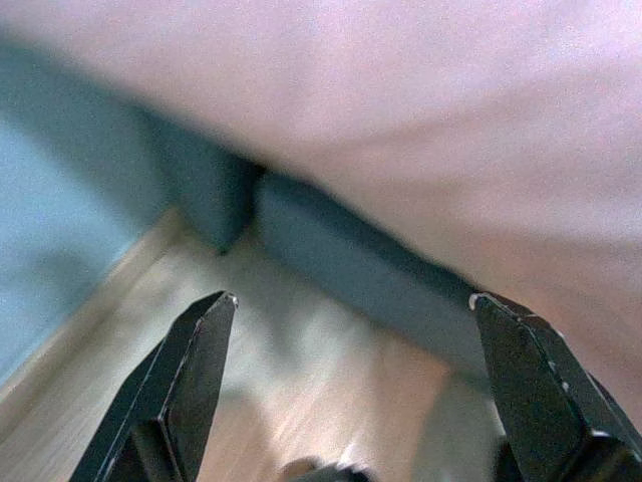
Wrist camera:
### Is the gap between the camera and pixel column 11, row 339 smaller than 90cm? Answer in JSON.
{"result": true}

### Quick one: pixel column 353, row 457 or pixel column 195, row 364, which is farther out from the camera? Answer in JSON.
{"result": "pixel column 353, row 457"}

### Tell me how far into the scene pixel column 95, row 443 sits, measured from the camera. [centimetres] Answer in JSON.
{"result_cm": 6.3}

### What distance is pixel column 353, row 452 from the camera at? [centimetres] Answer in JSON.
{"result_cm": 56.3}

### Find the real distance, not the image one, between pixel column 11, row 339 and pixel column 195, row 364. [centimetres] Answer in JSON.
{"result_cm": 50.2}

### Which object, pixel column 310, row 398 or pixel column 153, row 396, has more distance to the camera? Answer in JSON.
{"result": "pixel column 310, row 398"}

